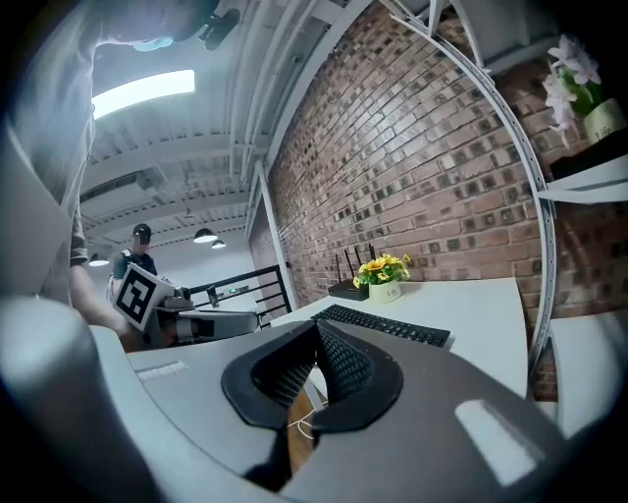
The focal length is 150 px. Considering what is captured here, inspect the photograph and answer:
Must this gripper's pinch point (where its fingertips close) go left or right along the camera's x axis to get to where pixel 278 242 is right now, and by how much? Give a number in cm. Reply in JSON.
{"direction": "left", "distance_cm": 50.0}

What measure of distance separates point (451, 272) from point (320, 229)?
95.8 centimetres

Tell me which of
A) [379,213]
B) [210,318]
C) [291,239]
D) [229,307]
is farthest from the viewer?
[291,239]

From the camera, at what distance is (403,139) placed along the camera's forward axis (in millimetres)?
504

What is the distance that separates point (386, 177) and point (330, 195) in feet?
1.512

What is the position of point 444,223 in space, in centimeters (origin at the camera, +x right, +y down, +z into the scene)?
(49.6, -9.5, 46.8)

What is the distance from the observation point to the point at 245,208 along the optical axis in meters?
4.226

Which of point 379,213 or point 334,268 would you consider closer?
point 379,213

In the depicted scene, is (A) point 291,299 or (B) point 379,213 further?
(A) point 291,299

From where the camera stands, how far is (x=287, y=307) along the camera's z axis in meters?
2.047

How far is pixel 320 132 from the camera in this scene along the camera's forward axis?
0.940 metres

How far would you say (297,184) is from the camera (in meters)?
1.401

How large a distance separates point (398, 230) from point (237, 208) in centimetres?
457.0

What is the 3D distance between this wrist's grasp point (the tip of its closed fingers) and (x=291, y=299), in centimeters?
198.4

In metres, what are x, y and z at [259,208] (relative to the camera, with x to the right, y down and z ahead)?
(-1.297, -0.897, 3.204)

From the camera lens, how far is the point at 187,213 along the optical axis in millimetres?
2604

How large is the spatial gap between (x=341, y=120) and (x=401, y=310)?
1060mm

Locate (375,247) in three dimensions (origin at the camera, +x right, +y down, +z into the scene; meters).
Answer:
(0.328, -0.005, 0.793)

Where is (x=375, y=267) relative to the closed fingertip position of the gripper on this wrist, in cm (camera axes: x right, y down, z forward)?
(23.6, 2.3, 44.5)

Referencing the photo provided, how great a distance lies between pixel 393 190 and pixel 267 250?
299.6 centimetres

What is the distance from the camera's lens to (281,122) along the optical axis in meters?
1.408

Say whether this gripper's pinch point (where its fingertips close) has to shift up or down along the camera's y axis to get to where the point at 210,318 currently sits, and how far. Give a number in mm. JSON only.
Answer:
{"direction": "down", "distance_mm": 29}

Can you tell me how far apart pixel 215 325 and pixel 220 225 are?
527.1cm

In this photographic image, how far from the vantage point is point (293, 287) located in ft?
7.154

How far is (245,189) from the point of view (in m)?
3.438

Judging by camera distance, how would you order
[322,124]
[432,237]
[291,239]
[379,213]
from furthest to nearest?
1. [291,239]
2. [322,124]
3. [379,213]
4. [432,237]

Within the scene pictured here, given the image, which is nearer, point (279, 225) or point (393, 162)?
point (393, 162)
